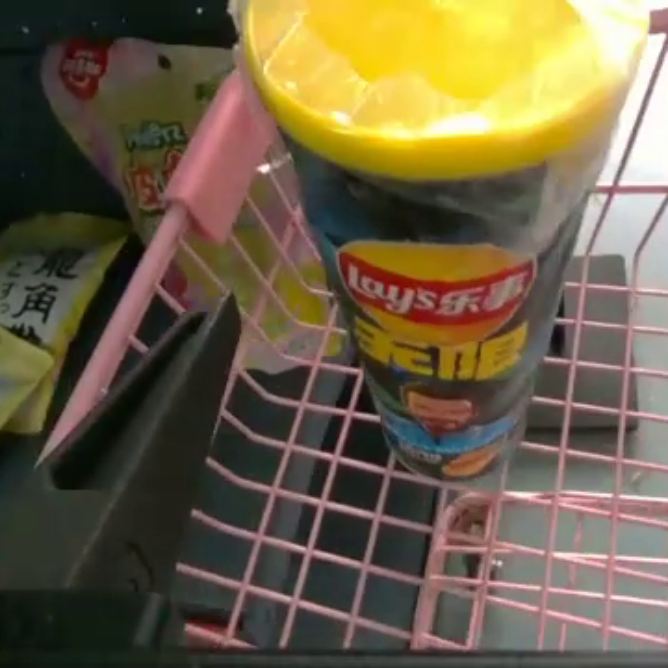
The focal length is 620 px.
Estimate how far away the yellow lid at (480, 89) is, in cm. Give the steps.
True size ≈ 5.9 cm
Edges: (258, 89), (626, 89)
Apparent size = 626 - 258 = 368 px
Depth = focal length × true size / apparent size = 620 × 5.9 / 368 = 9.9 cm
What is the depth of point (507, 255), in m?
0.12
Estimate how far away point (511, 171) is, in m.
0.10
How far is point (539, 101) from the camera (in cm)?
9.4
